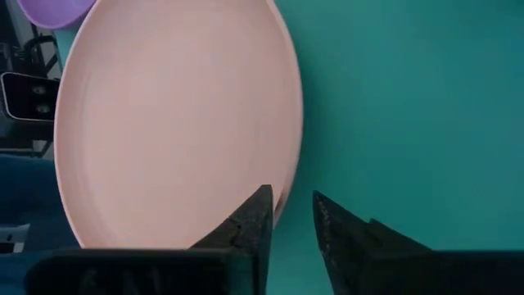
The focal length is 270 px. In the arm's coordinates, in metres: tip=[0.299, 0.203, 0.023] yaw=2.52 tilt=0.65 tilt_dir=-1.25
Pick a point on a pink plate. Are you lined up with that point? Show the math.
Pink plate: pixel (178, 122)
Spot straight below the gripper: (311, 186)
Offset right in the image: about -0.093 m
Offset up in the image: about 0.037 m
Image right, in the arm's axes = (cos(yaw), sin(yaw)) = (cos(2.52), sin(2.52)) = (-0.813, 0.582)
Image up, in the arm's axes = (-sin(yaw), cos(yaw)) = (-0.582, -0.813)
Move = offset right * image right + offset up * image up = -0.093 * (-0.813, 0.582) + 0.037 * (-0.582, -0.813) = (0.054, -0.084) m
New position = tip + move = (0.299, 0.203) + (0.054, -0.084) = (0.353, 0.119) m
Distance to move = sqrt(0.054^2 + (-0.084)^2) = 0.100 m
Lined up (within 0.02 m)? 0.100 >= 0.02, so no
